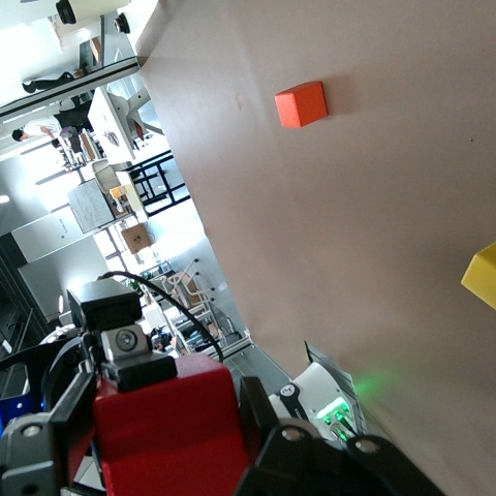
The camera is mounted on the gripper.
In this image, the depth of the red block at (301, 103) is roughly 0.56 m.
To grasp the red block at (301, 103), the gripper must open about 0.07 m.
